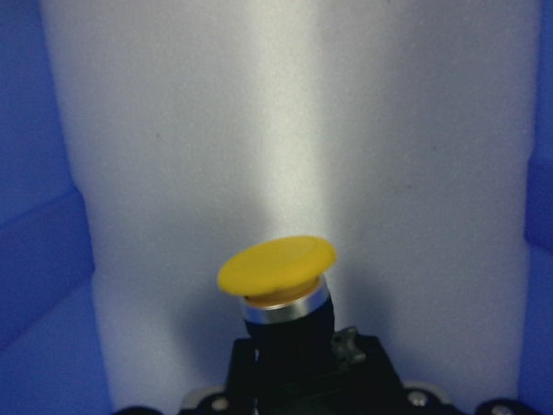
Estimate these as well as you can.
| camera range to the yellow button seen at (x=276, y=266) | 14.4 cm |
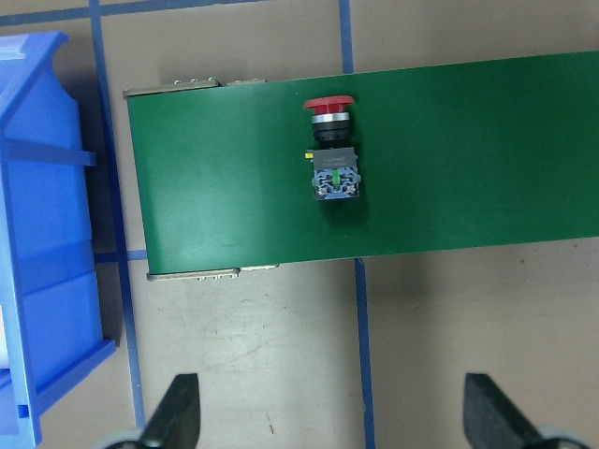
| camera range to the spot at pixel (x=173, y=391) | 13.0 cm |
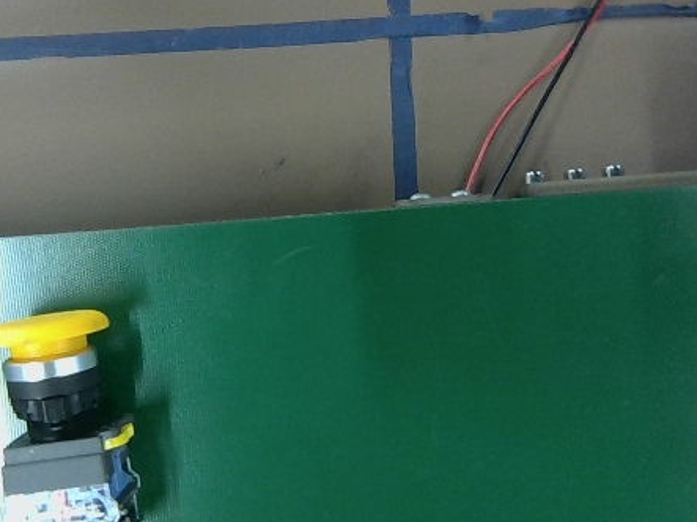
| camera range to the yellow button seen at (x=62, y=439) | 23.2 cm |
